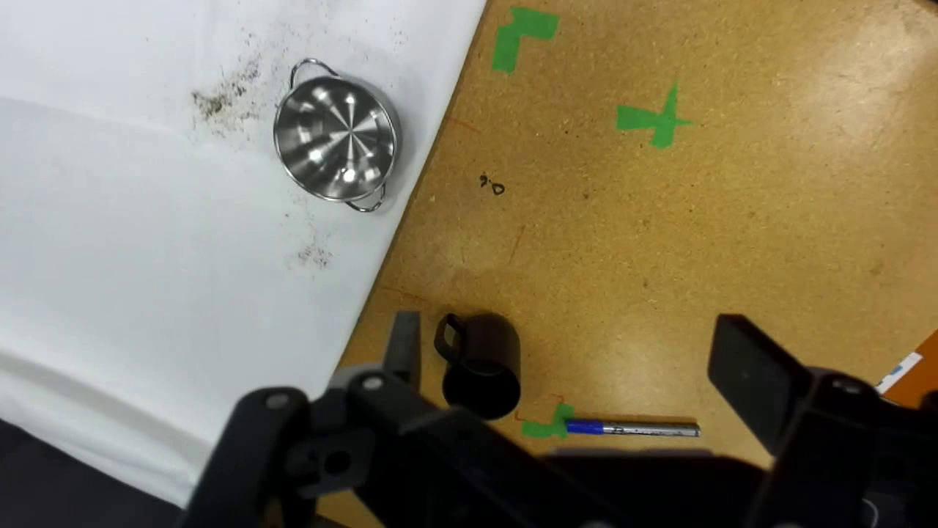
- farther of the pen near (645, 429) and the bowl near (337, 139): pen
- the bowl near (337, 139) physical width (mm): 116
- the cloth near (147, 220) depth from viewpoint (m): 0.62
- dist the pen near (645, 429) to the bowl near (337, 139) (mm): 504
